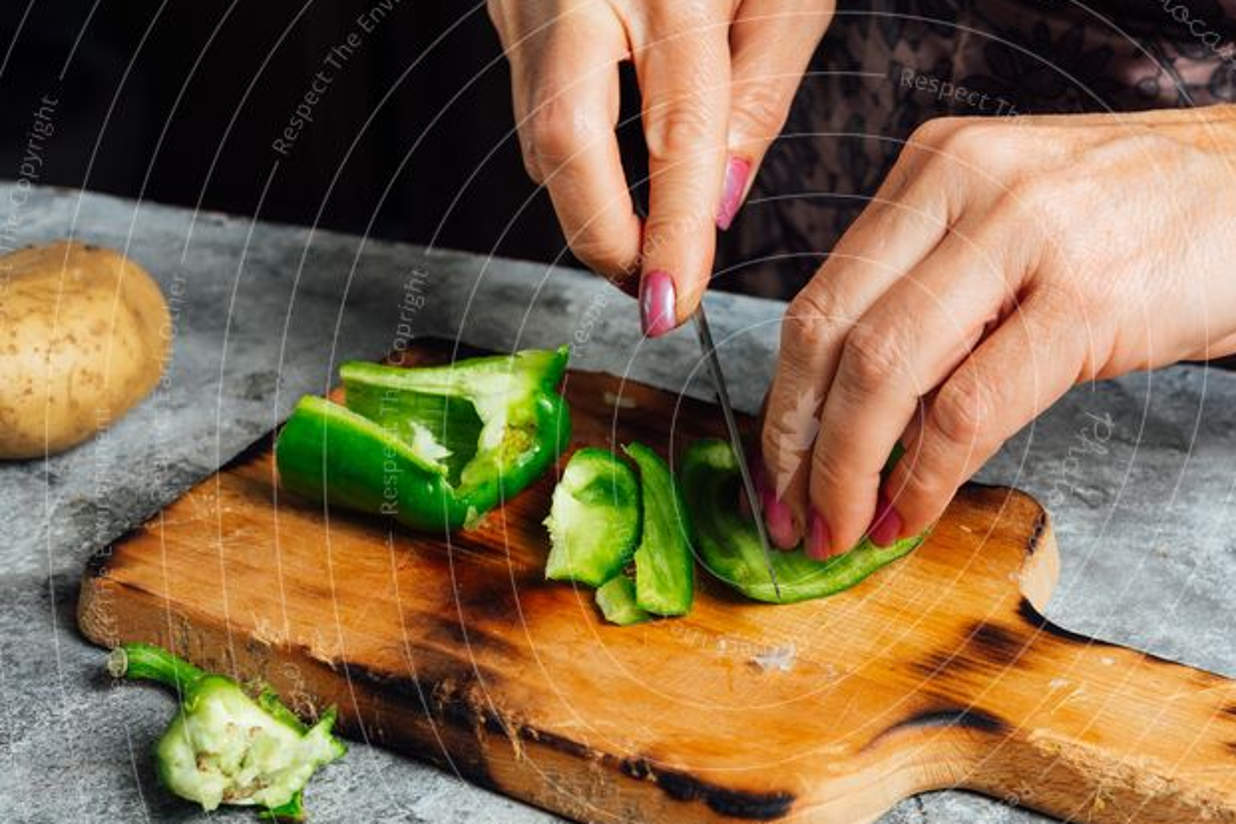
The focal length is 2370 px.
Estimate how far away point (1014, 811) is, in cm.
60.9
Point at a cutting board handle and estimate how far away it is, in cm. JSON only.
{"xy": [1201, 763], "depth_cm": 59.4}
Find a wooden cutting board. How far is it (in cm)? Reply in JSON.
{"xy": [767, 681], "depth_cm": 62.3}
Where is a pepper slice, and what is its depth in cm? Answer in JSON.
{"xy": [428, 438], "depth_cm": 69.6}
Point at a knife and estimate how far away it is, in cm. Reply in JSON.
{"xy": [733, 434], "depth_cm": 66.9}
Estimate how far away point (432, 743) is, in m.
0.61
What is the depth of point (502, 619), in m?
0.64
